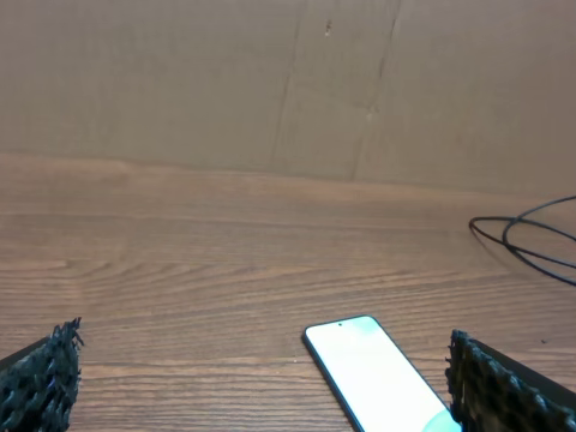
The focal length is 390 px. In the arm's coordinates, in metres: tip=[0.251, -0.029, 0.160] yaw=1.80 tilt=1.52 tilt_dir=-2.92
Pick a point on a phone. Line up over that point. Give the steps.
Phone: at (388, 397)
Where the gripper would land: below the image
Offset right in the image ≈ 0.122 m
Offset up in the image ≈ 0.122 m
Image right, in the arm's axes = (cos(yaw), sin(yaw)) = (cos(1.80), sin(1.80)) = (-0.227, 0.974)
Image up, in the arm's axes = (-sin(yaw), cos(yaw)) = (-0.974, -0.227)
Move = offset right × image right + offset up × image up = 0.122 × (-0.227, 0.974) + 0.122 × (-0.974, -0.227) = (-0.147, 0.091) m
New position = tip + move = (0.251, -0.029) + (-0.147, 0.091) = (0.104, 0.062) m
Distance to move = √((-0.147)² + 0.091²) = 0.173 m
Lined up to begin with (within 0.02 m)? 0.173 ≥ 0.02, so no
